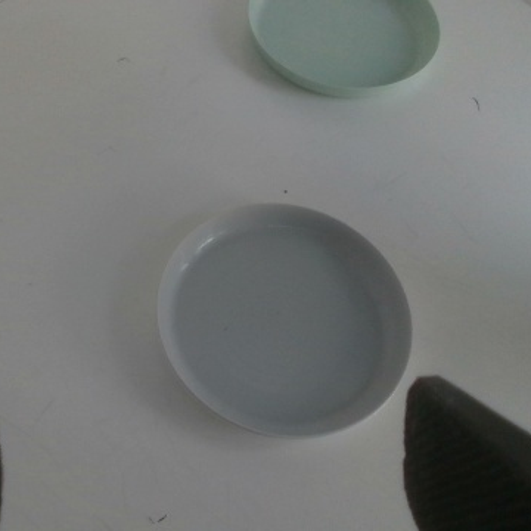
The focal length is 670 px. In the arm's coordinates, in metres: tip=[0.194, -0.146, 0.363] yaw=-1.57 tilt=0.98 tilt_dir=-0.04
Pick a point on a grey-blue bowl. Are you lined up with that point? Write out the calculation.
Grey-blue bowl: at (286, 316)
Going straight down, the gripper lands: below the image
Offset right in the image ≈ 0.089 m
Offset up in the image ≈ 0.208 m
Image right, in the arm's axes = (cos(yaw), sin(yaw)) = (cos(-1.57), sin(-1.57)) = (0.001, -1.000)
Image up, in the arm's axes = (-sin(yaw), cos(yaw)) = (1.000, 0.001)
Move = offset right · image right + offset up · image up = 0.089 · (0.001, -1.000) + 0.208 · (1.000, 0.001) = (0.208, -0.089) m
Target = tip + move = (0.194, -0.146) + (0.208, -0.089) = (0.402, -0.235) m
Distance to move = √(0.208² + (-0.089)²) = 0.226 m
Lined up (within 0.02 m)? 0.226 ≥ 0.02, so no
